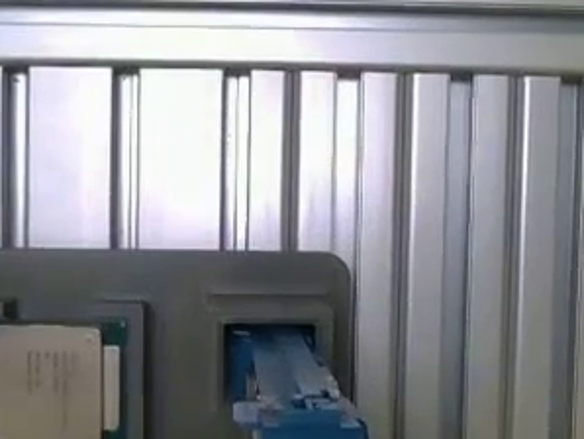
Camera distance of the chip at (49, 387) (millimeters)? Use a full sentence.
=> The chip at (49, 387) appears at a camera distance of 249 mm.
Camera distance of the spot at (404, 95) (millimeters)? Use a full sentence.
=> The spot at (404, 95) appears at a camera distance of 279 mm.
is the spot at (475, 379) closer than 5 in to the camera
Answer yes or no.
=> No.
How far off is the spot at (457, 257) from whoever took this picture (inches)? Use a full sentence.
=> The distance between the lens and the spot at (457, 257) is 11.0 in.
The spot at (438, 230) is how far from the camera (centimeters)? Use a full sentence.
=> The camera sees the spot at (438, 230) at a depth of 27.9 cm.
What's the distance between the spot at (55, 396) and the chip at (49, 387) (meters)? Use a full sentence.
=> The spot at (55, 396) and the chip at (49, 387) are 0.004 m apart.
